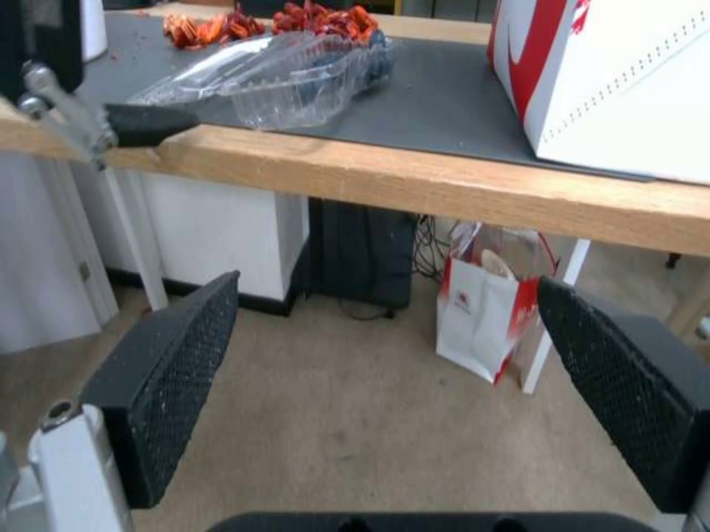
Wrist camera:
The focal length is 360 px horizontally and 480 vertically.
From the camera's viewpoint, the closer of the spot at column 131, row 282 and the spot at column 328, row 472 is the spot at column 328, row 472.
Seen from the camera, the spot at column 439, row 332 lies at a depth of 118.2 cm.
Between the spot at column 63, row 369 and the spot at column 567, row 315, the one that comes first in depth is the spot at column 567, row 315.
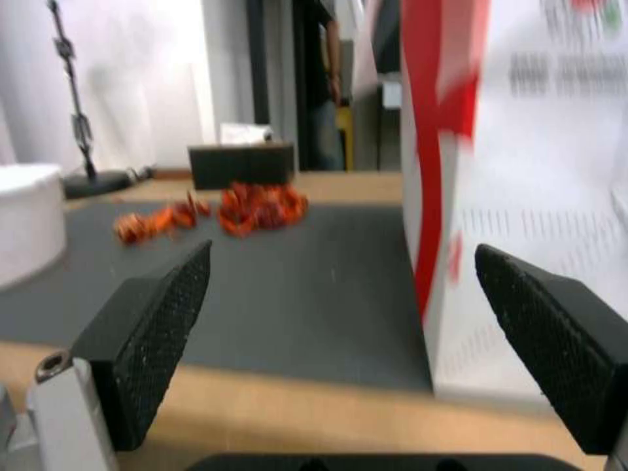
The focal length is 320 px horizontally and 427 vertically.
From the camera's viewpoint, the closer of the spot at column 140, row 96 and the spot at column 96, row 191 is the spot at column 96, row 191.
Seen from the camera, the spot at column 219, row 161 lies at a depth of 70.7 cm.
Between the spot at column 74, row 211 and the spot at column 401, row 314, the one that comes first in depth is the spot at column 401, row 314.
